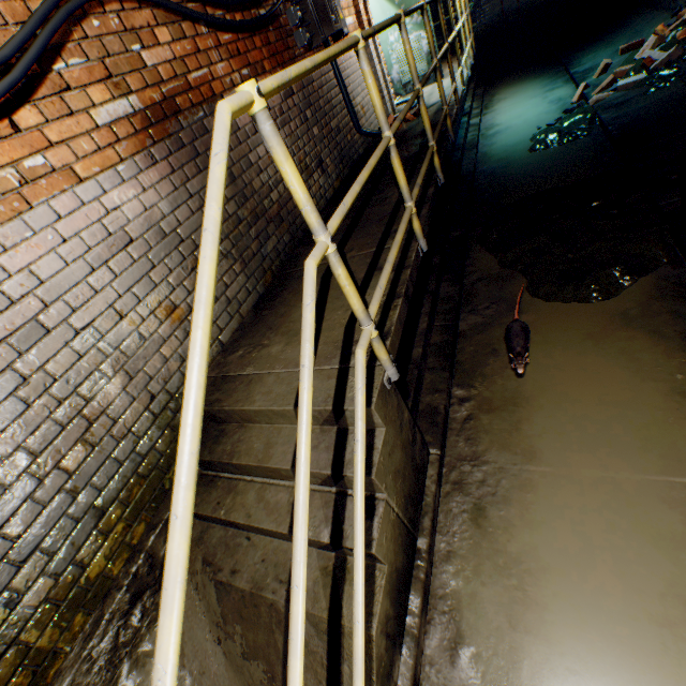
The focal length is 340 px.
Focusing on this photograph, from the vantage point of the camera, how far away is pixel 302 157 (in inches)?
151

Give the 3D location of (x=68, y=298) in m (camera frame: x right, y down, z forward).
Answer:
(-1.42, -0.23, 1.78)

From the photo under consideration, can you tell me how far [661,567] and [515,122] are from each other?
7232mm

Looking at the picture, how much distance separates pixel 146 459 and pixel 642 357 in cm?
320

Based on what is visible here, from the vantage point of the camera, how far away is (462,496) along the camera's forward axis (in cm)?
210

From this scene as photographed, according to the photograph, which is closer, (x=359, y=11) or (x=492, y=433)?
(x=492, y=433)

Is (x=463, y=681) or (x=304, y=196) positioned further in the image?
(x=463, y=681)

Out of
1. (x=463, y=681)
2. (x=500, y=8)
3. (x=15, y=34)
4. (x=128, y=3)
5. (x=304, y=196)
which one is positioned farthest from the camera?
(x=500, y=8)

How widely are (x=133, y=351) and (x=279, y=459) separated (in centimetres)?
110

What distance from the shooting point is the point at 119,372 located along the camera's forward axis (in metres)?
1.96

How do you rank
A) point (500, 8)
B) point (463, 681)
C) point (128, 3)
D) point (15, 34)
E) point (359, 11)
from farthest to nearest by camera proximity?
point (500, 8) > point (359, 11) > point (128, 3) > point (15, 34) > point (463, 681)

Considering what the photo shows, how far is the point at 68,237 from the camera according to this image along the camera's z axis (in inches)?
70.7

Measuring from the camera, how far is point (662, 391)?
2.04 meters

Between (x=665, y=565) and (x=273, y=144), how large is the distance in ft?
7.76

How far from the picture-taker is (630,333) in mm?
2393

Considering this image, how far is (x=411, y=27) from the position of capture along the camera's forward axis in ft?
21.8

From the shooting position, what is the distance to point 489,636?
1.61 m

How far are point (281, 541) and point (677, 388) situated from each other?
2448 millimetres

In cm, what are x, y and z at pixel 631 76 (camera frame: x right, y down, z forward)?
(425, -392, 504)

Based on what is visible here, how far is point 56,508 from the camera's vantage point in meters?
1.66

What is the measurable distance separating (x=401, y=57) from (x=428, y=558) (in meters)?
8.80

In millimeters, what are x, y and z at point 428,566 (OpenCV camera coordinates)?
(458, 1201, 1843)

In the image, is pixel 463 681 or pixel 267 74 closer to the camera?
pixel 463 681
